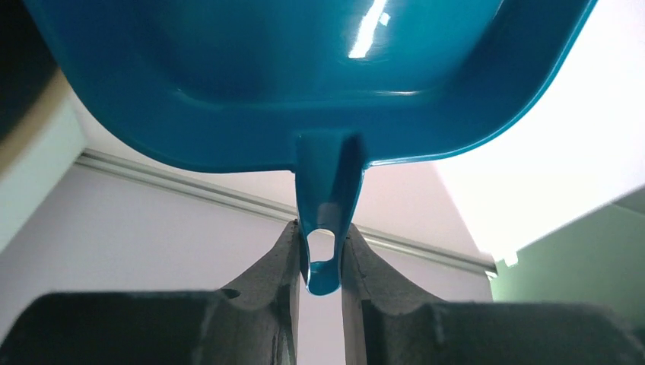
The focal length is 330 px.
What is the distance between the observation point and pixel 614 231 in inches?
54.40

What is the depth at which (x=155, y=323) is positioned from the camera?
0.102ft

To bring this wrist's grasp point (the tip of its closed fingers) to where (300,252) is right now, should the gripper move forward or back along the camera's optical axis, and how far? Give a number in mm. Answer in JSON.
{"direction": "back", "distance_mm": 41}

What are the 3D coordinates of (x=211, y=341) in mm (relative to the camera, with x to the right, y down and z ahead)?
(-11, 15, 30)

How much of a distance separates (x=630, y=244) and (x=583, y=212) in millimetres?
1112

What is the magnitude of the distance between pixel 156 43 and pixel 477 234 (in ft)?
2.410

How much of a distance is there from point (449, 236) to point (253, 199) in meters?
0.433

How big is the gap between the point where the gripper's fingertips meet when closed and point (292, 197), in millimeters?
526

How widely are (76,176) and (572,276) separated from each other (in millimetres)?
1947

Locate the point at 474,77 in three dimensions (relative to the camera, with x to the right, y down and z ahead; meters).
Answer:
(0.046, -0.032, 0.100)

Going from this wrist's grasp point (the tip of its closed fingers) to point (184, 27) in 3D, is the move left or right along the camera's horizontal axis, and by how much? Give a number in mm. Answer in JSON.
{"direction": "left", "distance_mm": 37}

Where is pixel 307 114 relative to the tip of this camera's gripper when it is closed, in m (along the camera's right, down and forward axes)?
(-0.004, -0.038, -0.049)

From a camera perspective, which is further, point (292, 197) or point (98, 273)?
point (292, 197)

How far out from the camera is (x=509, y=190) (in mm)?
583

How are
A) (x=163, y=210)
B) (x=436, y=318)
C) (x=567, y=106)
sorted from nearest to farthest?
(x=436, y=318) → (x=567, y=106) → (x=163, y=210)

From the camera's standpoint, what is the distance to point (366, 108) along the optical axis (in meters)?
0.102

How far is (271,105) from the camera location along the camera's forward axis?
0.102 meters

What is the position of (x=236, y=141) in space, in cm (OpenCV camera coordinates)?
(-2.5, -1.2, 9.3)

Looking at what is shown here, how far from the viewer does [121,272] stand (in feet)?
1.803

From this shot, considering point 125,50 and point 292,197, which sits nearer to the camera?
point 125,50

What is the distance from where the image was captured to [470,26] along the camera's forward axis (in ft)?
0.318

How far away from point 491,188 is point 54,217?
2.516 ft

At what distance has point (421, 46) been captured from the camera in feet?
0.321

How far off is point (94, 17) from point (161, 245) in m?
0.595

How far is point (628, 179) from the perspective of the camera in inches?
20.45

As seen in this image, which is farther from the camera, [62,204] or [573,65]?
[62,204]

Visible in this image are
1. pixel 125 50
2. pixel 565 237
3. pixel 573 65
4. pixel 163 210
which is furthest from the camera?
pixel 565 237
